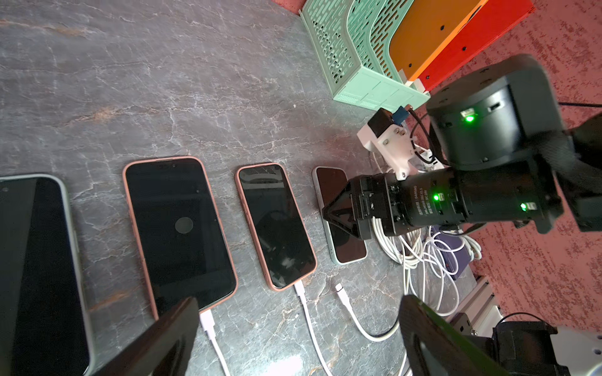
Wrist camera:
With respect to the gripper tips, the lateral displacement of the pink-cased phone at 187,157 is 12.6 cm to the left.
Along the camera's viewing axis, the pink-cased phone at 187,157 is 23.9 cm out.
